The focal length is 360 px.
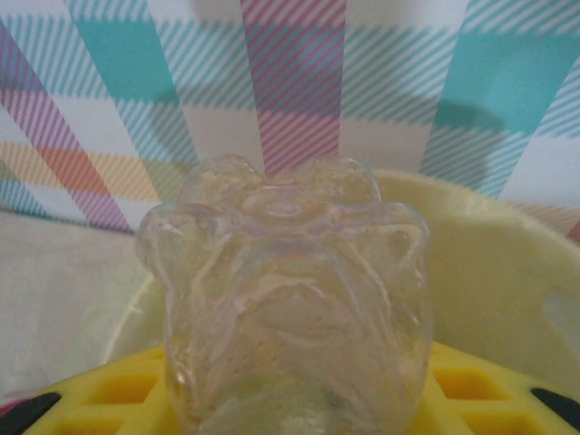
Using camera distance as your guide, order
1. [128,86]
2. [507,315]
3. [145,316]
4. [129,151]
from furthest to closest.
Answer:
[129,151] → [128,86] → [507,315] → [145,316]

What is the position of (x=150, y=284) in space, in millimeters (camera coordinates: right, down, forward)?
(-75, 36, 198)

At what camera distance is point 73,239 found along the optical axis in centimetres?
60.7

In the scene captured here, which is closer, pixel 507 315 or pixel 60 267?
pixel 507 315

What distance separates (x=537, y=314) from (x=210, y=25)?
0.336m

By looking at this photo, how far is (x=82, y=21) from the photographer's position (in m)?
0.339

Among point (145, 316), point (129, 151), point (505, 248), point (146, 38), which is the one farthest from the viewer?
point (129, 151)

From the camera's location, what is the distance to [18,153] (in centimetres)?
53.0

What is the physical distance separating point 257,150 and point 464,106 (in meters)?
0.217

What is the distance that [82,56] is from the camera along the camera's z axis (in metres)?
0.370

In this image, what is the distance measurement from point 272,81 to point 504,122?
8.47 inches

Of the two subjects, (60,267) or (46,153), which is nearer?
(46,153)

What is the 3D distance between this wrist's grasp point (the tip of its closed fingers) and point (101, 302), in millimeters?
137

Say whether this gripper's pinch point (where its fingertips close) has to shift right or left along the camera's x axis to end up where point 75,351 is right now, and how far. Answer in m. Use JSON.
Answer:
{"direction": "left", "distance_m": 0.105}

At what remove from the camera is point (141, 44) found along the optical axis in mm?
343

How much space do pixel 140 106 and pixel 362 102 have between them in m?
0.247

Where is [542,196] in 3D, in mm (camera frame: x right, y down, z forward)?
(267, -23, 367)

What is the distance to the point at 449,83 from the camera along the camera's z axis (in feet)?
0.990

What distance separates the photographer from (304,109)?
1.166 ft

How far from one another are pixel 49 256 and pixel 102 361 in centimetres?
52.0

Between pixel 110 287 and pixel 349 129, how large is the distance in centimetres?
26.6

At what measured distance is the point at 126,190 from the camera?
537 millimetres

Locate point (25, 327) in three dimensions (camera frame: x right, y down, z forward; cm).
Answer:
(-37.3, 15.6, 50.6)

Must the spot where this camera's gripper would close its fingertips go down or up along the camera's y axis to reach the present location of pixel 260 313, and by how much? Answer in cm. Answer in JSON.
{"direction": "up", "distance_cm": 1.9}

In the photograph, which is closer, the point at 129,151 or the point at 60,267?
the point at 129,151

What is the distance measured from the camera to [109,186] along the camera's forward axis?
21.25 inches

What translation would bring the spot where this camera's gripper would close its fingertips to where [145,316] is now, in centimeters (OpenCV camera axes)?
(-7.9, 1.9, 10.3)
